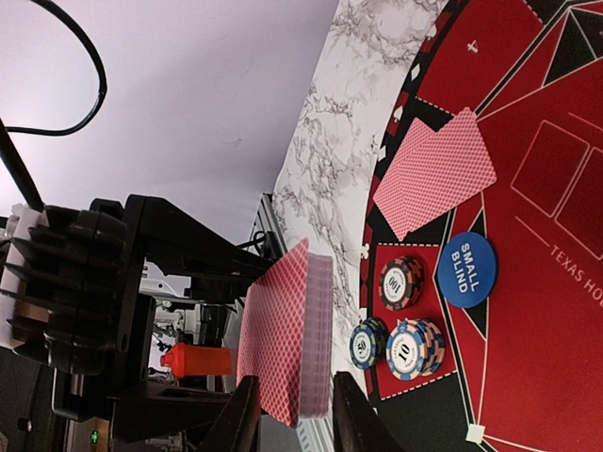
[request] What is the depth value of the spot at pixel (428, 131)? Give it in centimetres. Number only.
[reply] 23.9
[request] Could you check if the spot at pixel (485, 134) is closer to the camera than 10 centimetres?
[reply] no
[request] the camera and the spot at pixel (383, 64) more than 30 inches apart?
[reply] no
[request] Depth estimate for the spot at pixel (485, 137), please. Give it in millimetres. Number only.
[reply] 184
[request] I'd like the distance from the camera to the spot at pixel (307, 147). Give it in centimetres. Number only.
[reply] 48.7
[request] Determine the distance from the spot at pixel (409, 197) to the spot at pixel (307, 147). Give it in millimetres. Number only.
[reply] 262
